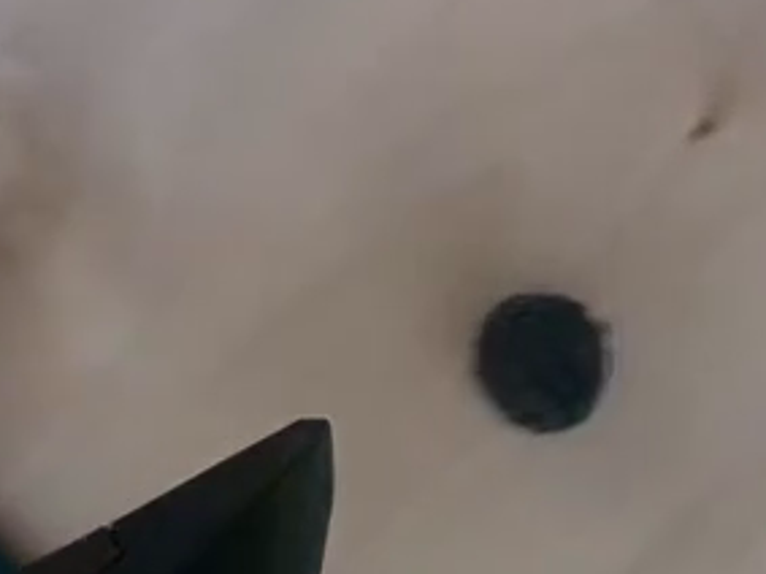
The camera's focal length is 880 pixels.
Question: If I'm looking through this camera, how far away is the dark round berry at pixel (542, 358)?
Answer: 5.7 in

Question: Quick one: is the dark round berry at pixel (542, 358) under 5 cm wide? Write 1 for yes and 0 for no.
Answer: 1

